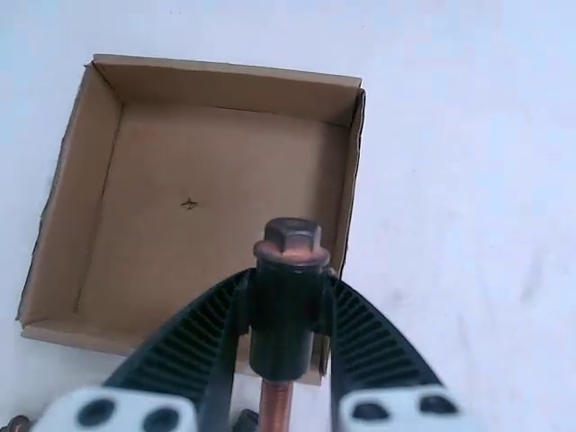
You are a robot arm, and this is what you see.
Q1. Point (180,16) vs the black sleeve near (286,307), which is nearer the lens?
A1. Looks like the black sleeve near (286,307).

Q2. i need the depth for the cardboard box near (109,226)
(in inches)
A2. About 9.7 inches from the camera.

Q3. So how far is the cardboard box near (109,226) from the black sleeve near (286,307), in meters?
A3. I get 0.173 meters.

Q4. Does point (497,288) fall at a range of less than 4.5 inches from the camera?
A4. No.

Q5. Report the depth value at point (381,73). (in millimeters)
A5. About 256 millimeters.

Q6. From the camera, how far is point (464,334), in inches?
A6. The camera is 8.8 inches from point (464,334).

